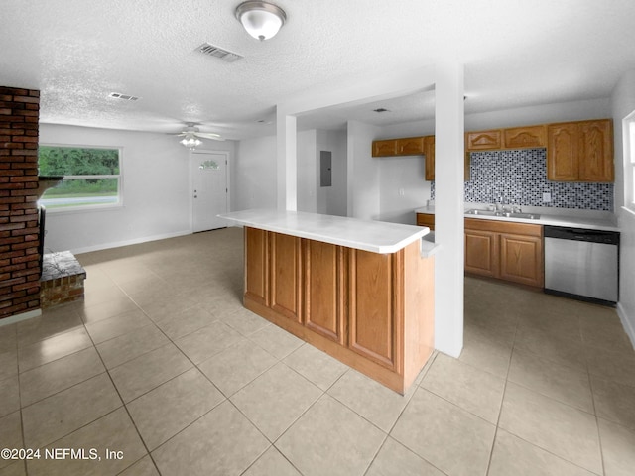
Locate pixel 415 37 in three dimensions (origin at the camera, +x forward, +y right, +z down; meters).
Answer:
(1.93, 0.62, -1.27)

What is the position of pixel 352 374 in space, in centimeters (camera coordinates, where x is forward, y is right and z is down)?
(216, 25, 96)

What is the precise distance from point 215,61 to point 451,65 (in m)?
1.78

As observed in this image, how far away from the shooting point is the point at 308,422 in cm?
173

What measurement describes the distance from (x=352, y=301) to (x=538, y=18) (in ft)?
6.63

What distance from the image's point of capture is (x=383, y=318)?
6.61ft

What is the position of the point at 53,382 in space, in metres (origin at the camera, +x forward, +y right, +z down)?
(2.09, -1.80, 0.99)

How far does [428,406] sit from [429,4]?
2243 mm

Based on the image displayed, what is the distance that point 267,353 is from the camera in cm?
241

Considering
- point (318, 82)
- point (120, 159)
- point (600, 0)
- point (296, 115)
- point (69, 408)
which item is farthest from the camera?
point (120, 159)

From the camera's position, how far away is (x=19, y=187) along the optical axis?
296cm

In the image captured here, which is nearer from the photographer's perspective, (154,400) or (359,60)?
(154,400)

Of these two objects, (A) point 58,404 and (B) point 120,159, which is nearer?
(A) point 58,404

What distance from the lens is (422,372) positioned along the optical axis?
218 centimetres

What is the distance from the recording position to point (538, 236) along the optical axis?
3.53 meters

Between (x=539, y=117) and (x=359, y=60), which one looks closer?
(x=359, y=60)

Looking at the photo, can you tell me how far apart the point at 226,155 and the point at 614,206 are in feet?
24.0

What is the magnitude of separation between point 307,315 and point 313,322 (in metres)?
0.08

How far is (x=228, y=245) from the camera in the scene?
6105 mm

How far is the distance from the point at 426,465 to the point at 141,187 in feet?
21.9

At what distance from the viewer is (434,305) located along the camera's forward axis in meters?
2.41

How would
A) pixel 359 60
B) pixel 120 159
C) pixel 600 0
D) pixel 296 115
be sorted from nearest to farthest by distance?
1. pixel 600 0
2. pixel 359 60
3. pixel 296 115
4. pixel 120 159

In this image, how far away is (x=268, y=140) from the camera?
23.3 feet
